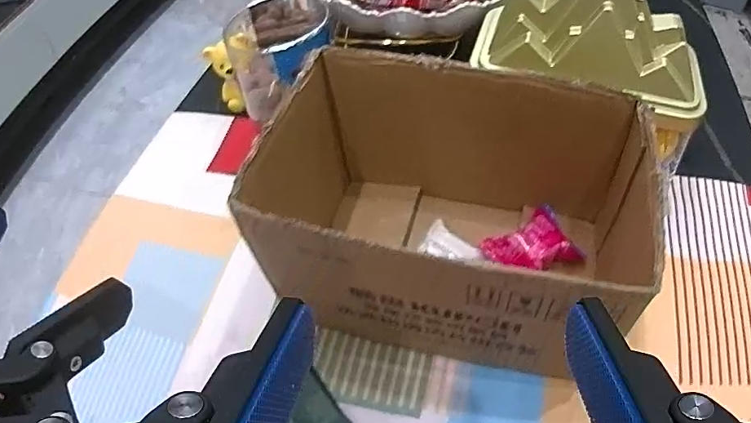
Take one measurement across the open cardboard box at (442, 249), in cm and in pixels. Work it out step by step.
Physical span ≈ 19.8 cm
Edges: (424, 352), (476, 70)
Apparent span = √((476 − 424)² + (352 − 70)²) = 287 px
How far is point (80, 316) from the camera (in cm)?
11.9
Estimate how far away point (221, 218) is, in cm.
44.0
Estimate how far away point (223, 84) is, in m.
0.579
